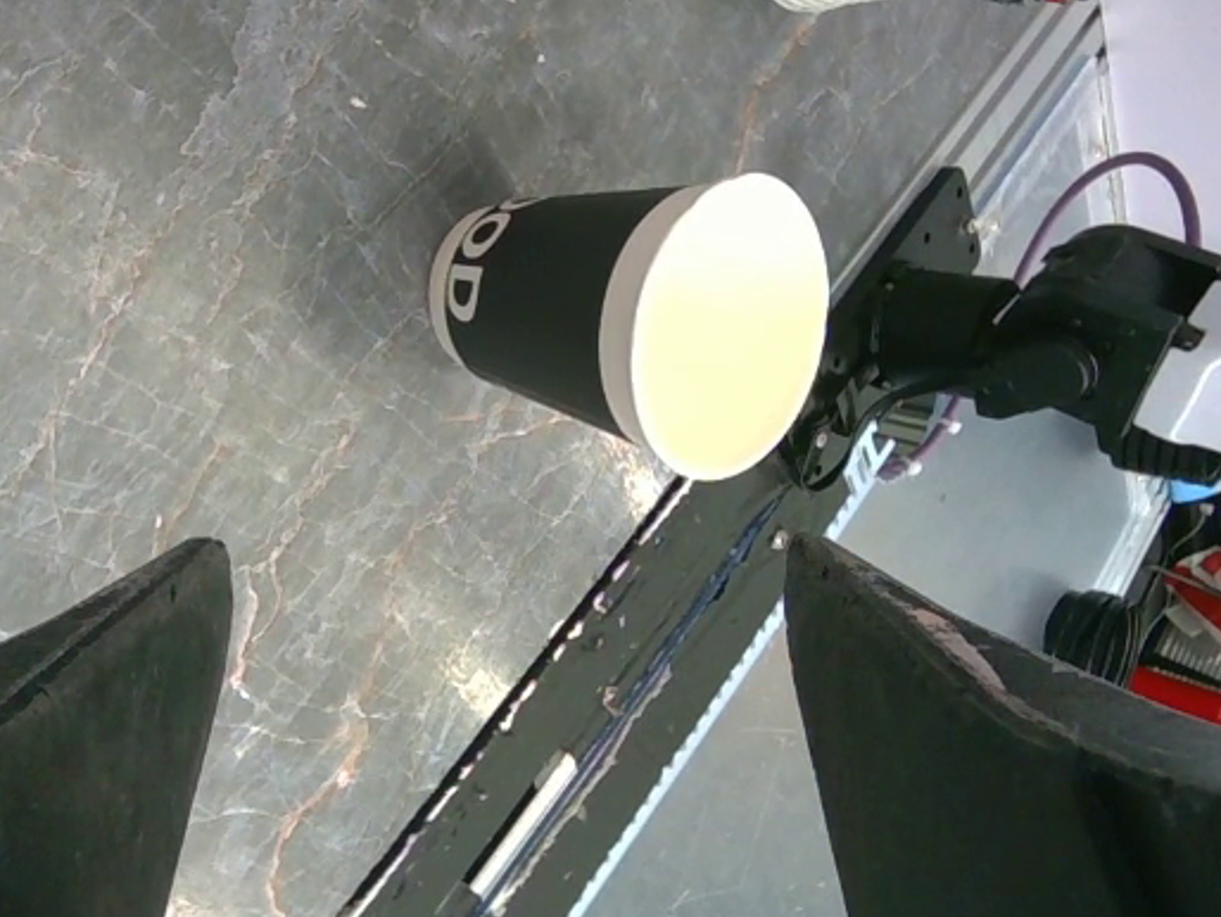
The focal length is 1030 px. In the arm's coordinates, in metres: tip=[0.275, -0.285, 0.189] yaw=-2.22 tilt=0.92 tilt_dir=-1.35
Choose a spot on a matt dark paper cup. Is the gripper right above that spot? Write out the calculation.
Matt dark paper cup: pixel (628, 302)
Where the gripper would land: (84, 384)
Gap right in the picture ≈ 0.106 m
Gap up in the picture ≈ 0.022 m
Picture right, in the arm's axes = (cos(yaw), sin(yaw)) = (cos(-2.22), sin(-2.22)) = (-0.605, -0.797)
Picture up, in the arm's axes = (-sin(yaw), cos(yaw)) = (0.797, -0.605)
Move = gap right × picture right + gap up × picture up = 0.106 × (-0.605, -0.797) + 0.022 × (0.797, -0.605) = (-0.047, -0.098) m
New position = tip + move = (0.275, -0.285) + (-0.047, -0.098) = (0.228, -0.383) m
Distance to move = √((-0.047)² + (-0.098)²) = 0.109 m
Lined up (within 0.02 m)? 0.109 ≥ 0.02, so no
